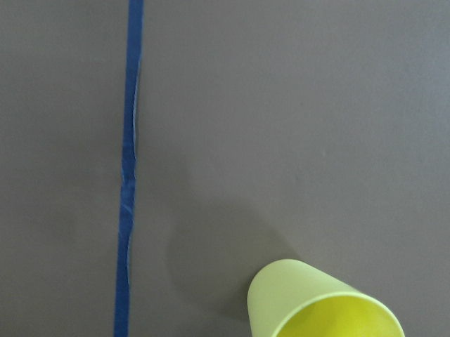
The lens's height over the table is 0.230 metres.
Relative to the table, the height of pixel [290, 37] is 0.000 metres.
